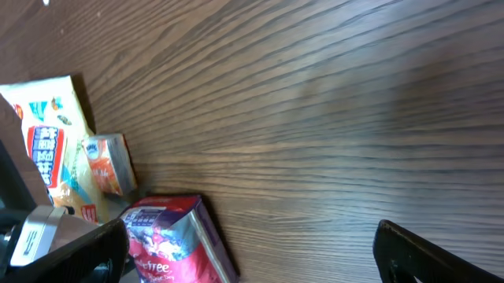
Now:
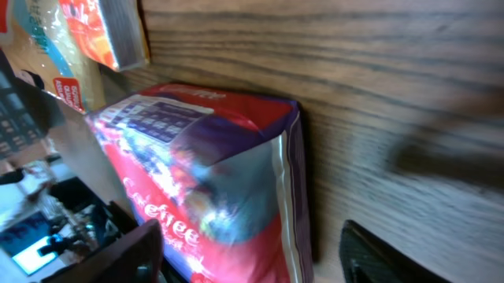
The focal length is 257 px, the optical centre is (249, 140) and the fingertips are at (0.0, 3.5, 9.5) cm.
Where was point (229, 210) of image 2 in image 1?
[178, 244]
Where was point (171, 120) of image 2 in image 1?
[149, 217]
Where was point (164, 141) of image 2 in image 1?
[149, 226]
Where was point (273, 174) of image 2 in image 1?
[192, 226]
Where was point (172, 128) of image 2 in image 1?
[151, 220]
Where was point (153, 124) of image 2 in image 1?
[143, 220]
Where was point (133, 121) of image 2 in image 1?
[133, 222]
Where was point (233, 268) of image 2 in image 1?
[187, 272]
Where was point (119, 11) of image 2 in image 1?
[122, 167]
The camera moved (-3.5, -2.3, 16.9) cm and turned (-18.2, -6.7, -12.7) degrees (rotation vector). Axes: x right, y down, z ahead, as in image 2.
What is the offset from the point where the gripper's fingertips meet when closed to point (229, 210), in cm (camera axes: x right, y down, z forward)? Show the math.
In image 1: (178, 244)
Lens distortion: small
Without the rotation = (178, 244) rotated by (18.2, 6.7, 12.7) degrees = (202, 143)
Disparity in y = 143 - 210 = -67 px
Pixels from centre = 143 - 140 = 3 px
Depth = (focal length * move down - pixels from centre * move ahead) / disparity = (257 * (-2.3) - 3 * 16.9) / (-67) = (-591.1 - 50.7) / (-67) = -641.8 / (-67) = 9.6 cm
Right of the camera = (x - centre x) * depth / focal length = (229 - 249) * 9.6 / 257 = -0.7 cm
Down from the camera = (y - centre y) * depth / focal length = (210 - 140) * 9.6 / 257 = 2.6 cm
Offset = (right, down, depth) - fingertips = (-0.7, 2.6, 9.6) - (0.0, 3.5, 9.5) = (-0.7, -0.9, 0.1) cm
Between the fingers? yes
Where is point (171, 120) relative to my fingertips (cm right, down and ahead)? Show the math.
In image 1: (149, 217)
Lens distortion: small, but there's too little parallax to triangulate reliably
Estimated depth: about 10.8 cm
Right of the camera = (x - centre x) * depth / focal length = (171 - 249) * 10.8 / 257 = -3.3 cm
Down from the camera = (y - centre y) * depth / focal length = (120 - 140) * 10.8 / 257 = -0.8 cm
Offset = (right, down, depth) - fingertips = (-3.3, -0.8, 10.8) - (0.0, 3.5, 9.5) = (-3.3, -4.3, 1.3) cm
Between the fingers? no
